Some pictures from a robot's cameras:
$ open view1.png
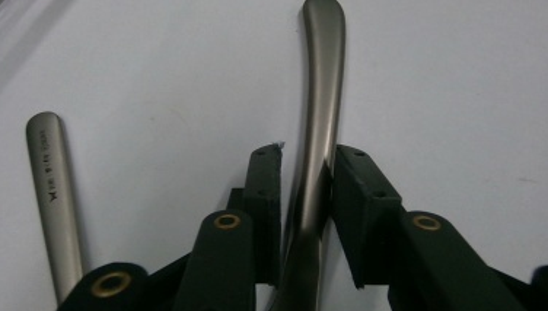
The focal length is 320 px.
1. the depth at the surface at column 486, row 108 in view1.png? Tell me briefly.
Around 123 mm.
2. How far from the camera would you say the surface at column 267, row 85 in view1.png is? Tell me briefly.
130 mm, roughly.
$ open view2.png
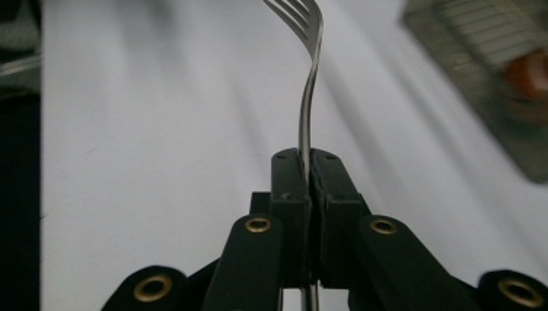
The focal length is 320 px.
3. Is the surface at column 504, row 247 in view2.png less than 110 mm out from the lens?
Nope.
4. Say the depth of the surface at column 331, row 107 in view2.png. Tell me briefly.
Roughly 205 mm from the viewpoint.
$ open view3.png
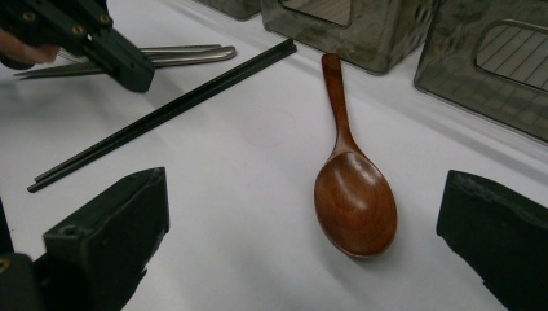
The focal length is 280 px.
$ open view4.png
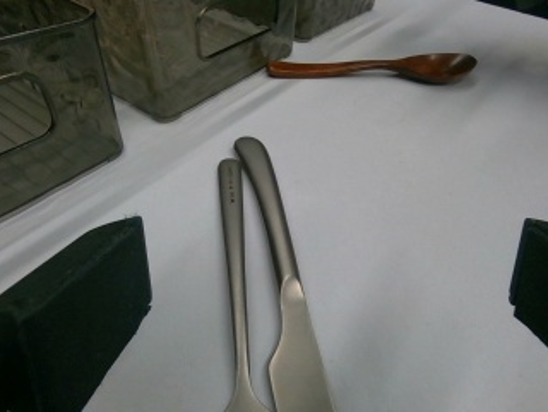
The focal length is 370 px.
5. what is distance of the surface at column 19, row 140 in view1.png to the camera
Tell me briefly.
123 mm.
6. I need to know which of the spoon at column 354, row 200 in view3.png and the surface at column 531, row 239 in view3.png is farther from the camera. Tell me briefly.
The spoon at column 354, row 200 in view3.png, I'd say.
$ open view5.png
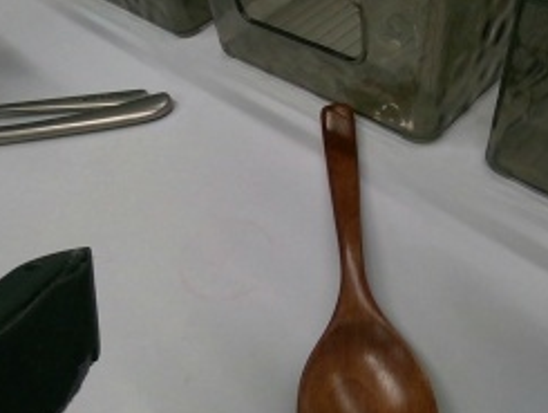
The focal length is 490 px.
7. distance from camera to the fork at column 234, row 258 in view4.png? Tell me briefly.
Looks like 171 mm.
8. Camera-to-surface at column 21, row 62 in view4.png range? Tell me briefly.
Looks like 157 mm.
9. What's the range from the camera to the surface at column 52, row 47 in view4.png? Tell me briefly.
It's 164 mm away.
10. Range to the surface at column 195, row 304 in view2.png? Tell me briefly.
I'd say 60 mm.
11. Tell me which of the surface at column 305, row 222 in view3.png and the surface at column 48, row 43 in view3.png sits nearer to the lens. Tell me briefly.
The surface at column 305, row 222 in view3.png is nearer.
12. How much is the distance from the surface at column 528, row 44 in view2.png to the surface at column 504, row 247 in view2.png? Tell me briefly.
That's roughly 149 mm.
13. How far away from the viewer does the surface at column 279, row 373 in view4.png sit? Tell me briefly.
Around 141 mm.
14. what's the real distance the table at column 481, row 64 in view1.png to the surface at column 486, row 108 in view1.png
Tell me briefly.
About 22 mm, straight-line.
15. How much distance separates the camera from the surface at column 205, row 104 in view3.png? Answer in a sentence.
The surface at column 205, row 104 in view3.png sits about 231 mm away.
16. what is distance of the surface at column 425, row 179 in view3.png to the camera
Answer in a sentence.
The surface at column 425, row 179 in view3.png sits about 161 mm away.
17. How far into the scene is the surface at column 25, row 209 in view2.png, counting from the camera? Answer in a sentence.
The surface at column 25, row 209 in view2.png sits about 231 mm away.
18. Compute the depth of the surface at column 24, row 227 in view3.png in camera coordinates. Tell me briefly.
I'd say 175 mm.
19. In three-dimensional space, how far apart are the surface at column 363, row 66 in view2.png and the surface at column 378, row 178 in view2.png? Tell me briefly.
I get 84 mm.
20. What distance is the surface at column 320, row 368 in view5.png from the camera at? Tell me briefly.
Roughly 147 mm from the viewpoint.
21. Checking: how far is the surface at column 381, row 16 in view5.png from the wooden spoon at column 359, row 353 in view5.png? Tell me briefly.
Estimated: 125 mm.
